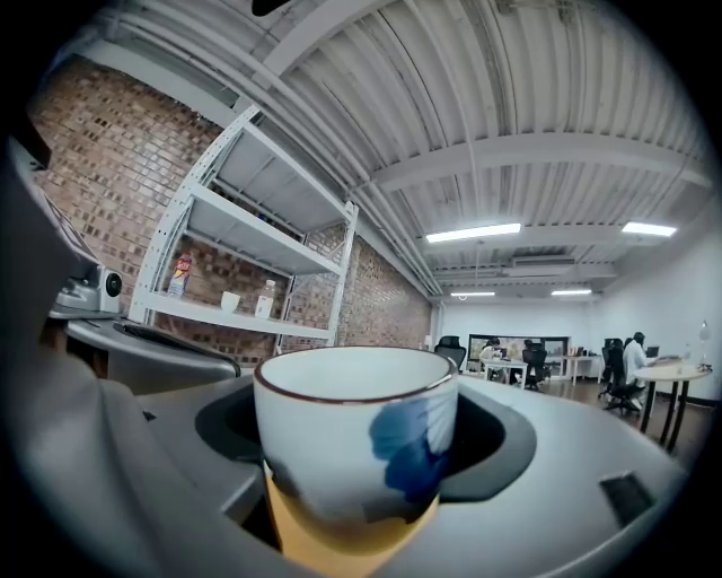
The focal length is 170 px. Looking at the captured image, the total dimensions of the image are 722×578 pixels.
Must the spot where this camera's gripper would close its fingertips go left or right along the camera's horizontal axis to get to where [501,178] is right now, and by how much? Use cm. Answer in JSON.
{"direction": "right", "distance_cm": 162.6}

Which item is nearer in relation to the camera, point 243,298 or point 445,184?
point 243,298

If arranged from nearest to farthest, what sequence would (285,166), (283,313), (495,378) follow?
(285,166), (283,313), (495,378)

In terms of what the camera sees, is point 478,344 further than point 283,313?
Yes

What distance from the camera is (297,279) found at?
4.803 ft

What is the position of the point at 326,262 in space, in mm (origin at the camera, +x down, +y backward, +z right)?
(-158, -983, -204)

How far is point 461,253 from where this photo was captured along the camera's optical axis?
3.13 m

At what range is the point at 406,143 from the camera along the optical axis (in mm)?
1384

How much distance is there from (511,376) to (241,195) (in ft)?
16.24

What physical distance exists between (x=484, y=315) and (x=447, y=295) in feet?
3.85

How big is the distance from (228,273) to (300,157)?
4.343 feet

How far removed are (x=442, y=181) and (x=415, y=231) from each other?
1148 millimetres

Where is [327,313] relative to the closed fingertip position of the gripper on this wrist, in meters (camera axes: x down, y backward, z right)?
(0.203, -1.684, -0.351)

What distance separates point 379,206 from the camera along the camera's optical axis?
214.6cm

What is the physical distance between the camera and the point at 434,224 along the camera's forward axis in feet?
8.24

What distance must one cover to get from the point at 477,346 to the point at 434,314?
1.54 m

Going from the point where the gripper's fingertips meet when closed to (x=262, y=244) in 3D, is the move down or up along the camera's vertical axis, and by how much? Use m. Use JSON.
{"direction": "up", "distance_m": 0.297}

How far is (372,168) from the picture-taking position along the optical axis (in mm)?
1758

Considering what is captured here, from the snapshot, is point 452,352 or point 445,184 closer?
point 445,184

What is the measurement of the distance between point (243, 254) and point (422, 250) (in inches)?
110.36

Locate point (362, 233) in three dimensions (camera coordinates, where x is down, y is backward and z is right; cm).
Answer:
(-77.7, -228.4, 2.0)

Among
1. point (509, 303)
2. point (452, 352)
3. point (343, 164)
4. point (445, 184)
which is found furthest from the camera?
point (509, 303)

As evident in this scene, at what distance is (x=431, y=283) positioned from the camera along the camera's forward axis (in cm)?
402.8

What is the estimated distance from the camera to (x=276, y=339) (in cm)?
131.4

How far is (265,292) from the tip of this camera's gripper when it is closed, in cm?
75.1

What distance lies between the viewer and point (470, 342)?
4.25 metres

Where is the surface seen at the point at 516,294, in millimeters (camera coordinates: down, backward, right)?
(119, -3463, 3944)
